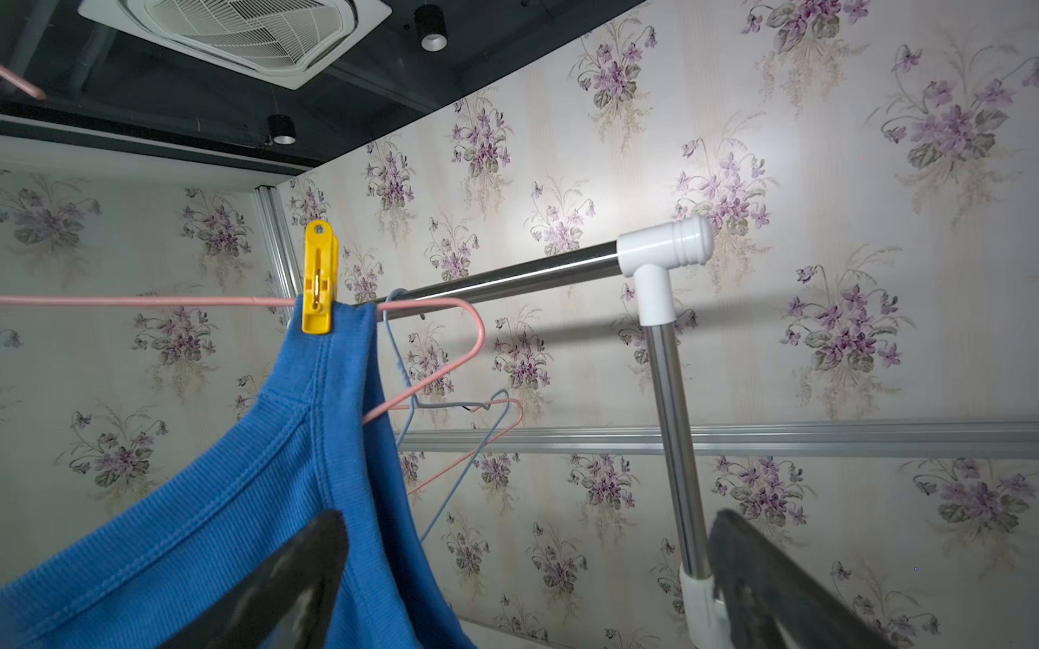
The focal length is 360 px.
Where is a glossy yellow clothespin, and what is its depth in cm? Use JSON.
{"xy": [322, 244], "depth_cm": 18.7}
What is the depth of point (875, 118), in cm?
39.7
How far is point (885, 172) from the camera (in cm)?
40.0
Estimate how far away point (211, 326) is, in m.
0.72
